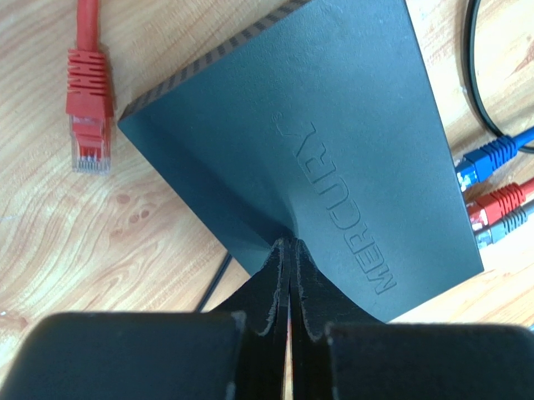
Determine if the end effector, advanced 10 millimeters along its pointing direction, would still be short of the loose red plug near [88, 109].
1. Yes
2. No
1.
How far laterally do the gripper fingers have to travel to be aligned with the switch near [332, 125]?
Right: 0.015 meters
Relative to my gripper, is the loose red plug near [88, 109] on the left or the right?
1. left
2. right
1.
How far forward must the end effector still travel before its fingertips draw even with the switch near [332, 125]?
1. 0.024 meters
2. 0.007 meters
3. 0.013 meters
1.
